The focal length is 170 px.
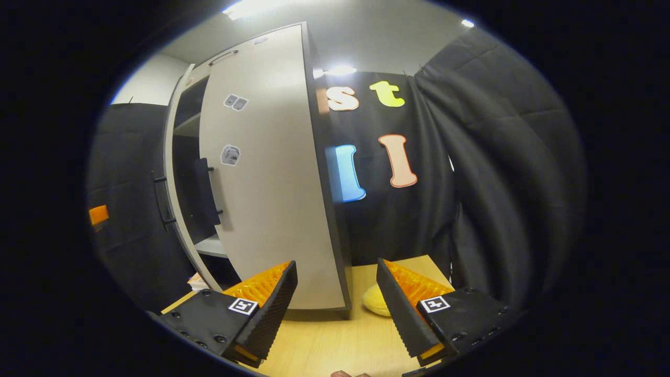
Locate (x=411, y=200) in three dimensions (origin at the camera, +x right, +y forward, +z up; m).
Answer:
(0.416, 0.856, -0.049)

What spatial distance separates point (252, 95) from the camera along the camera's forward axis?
0.243m

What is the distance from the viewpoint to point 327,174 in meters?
0.284

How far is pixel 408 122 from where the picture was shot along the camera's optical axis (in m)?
0.870

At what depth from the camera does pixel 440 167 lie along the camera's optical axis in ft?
2.702

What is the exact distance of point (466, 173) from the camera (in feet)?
2.179

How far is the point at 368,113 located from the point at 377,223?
68.9 centimetres

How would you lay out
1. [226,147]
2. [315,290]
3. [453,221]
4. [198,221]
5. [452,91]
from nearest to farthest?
[226,147]
[315,290]
[198,221]
[452,91]
[453,221]

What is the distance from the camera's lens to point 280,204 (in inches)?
11.37

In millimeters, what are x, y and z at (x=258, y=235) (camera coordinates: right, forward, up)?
(-156, 298, -99)

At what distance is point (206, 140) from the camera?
0.814 feet

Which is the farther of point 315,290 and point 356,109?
point 356,109

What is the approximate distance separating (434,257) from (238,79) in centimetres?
128.7

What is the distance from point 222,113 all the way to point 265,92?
0.102 metres

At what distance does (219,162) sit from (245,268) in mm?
274

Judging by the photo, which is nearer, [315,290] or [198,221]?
[315,290]

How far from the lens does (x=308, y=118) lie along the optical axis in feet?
0.864
